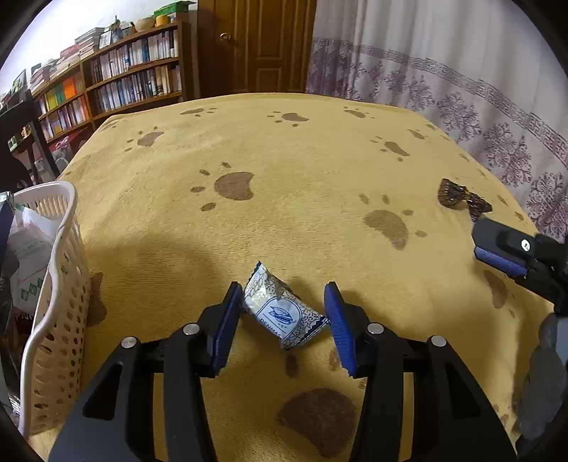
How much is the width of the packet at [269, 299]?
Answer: roughly 2.3 centimeters
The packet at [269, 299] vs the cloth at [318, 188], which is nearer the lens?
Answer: the packet
